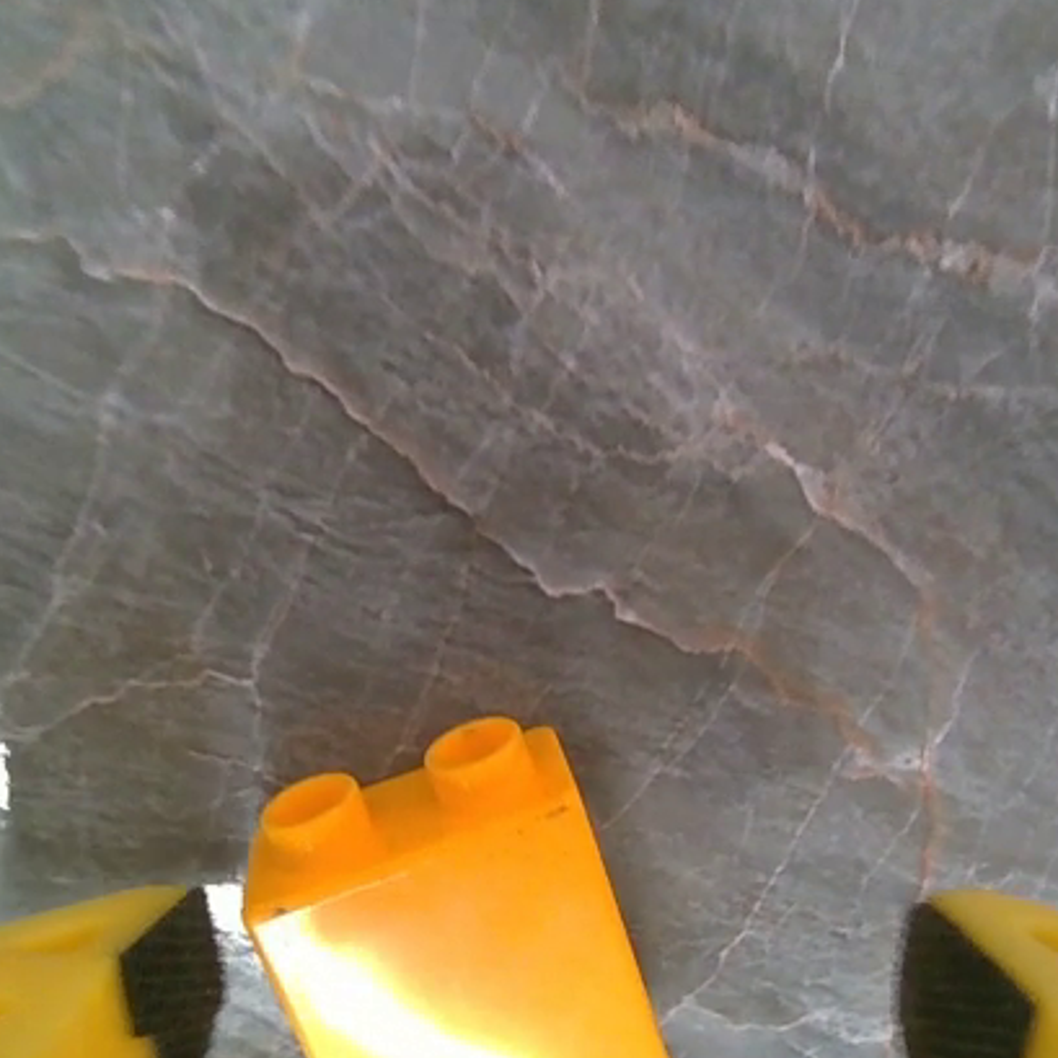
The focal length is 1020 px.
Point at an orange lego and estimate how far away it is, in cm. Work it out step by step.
Position in the image: (430, 909)
Opposite edges: (291, 1019), (616, 906)
Span in the image = sqrt((616 - 291)**2 + (1019 - 906)**2) = 344 px
Physical span ~ 3.1 cm
Depth = focal length * physical span / span in the image = 1020 * 3.1 / 344 = 9.2 cm
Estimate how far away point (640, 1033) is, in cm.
9.7
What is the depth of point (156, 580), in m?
0.094
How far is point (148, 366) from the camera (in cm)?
8.8
